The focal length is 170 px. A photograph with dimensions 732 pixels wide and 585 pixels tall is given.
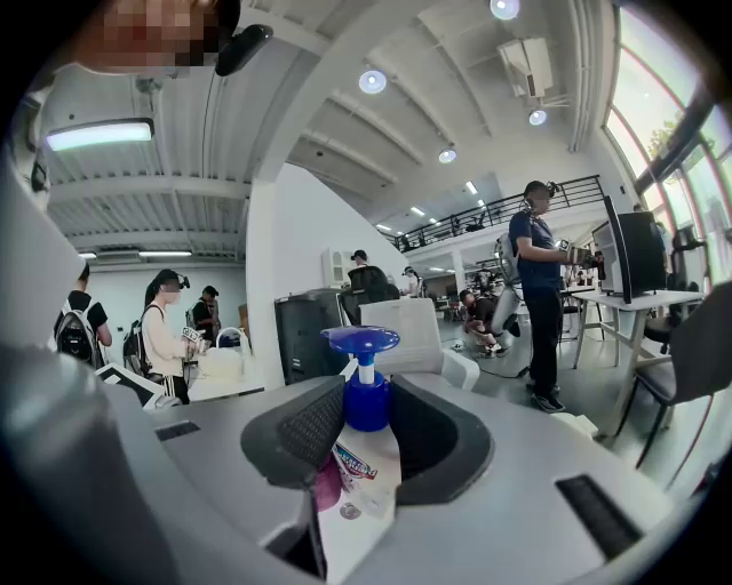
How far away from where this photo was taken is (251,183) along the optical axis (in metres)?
1.823

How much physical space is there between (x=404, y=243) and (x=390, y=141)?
12.234 ft

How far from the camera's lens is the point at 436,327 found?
94.9cm

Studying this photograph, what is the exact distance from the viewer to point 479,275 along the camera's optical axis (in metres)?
4.421

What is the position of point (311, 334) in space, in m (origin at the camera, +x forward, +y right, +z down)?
(1.415, -0.474, 0.354)

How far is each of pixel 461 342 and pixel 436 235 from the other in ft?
13.952

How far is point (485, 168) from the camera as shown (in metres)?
4.206

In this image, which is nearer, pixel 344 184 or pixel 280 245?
pixel 280 245

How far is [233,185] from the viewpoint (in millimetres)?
1683

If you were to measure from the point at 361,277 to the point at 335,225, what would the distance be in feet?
7.927

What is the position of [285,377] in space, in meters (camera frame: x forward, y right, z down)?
(1.555, -0.828, 0.860)

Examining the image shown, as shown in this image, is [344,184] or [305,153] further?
[344,184]

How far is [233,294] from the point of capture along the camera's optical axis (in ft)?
11.964

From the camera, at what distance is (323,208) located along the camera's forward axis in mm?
3062

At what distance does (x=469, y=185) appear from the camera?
17.565 ft

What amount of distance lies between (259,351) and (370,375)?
69.14 inches

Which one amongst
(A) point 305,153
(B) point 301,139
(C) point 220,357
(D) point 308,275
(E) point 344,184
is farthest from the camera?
(E) point 344,184
